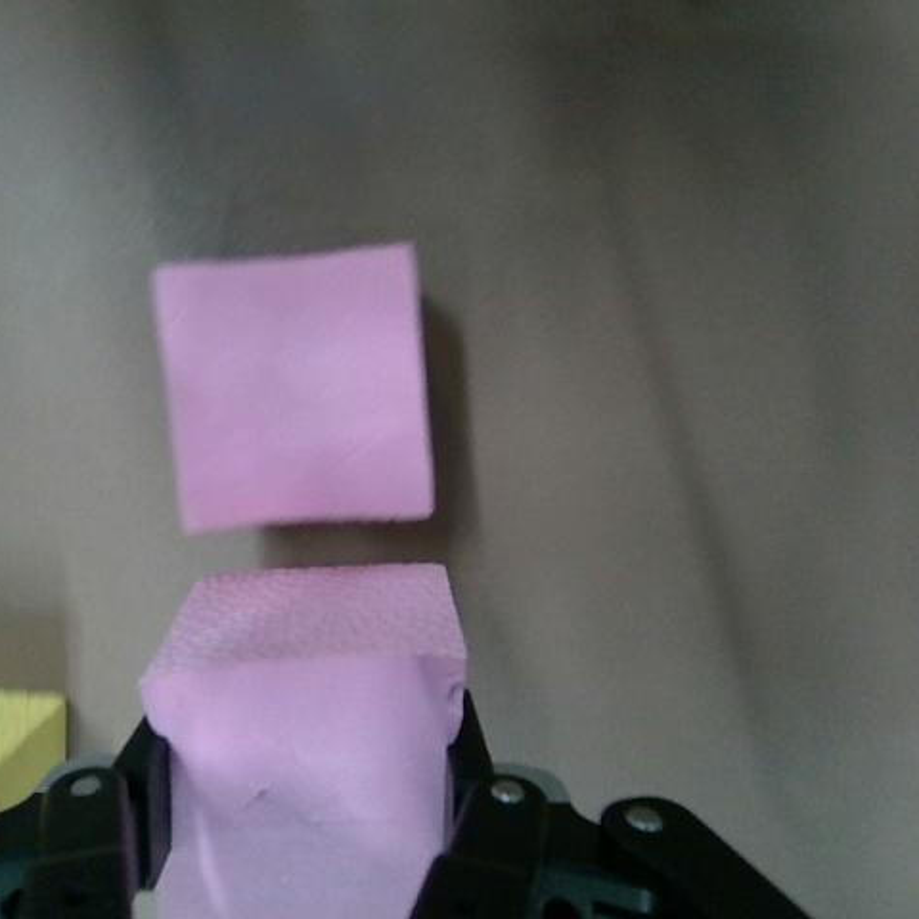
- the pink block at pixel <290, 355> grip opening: 5.9 cm
